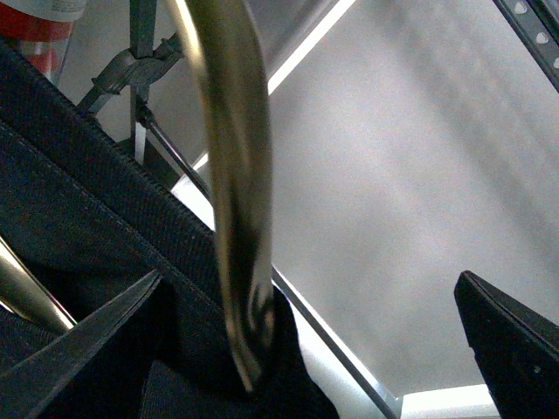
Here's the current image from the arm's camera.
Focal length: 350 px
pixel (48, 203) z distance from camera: 9.7 centimetres
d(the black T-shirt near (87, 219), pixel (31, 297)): 3.9 centimetres
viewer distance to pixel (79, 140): 8.7 centimetres
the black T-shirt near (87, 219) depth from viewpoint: 9.5 centimetres
